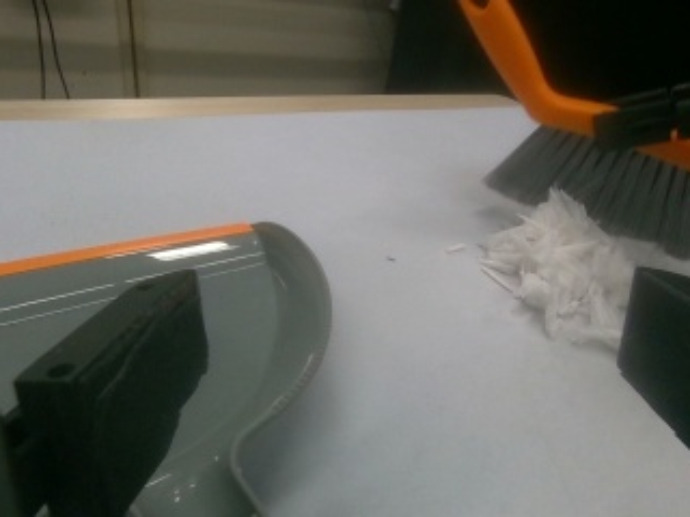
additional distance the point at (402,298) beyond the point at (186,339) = 16.4 centimetres
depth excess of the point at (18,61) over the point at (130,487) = 107.9 centimetres
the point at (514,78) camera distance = 28.6 centimetres
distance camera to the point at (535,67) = 28.1 centimetres
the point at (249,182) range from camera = 32.2 centimetres
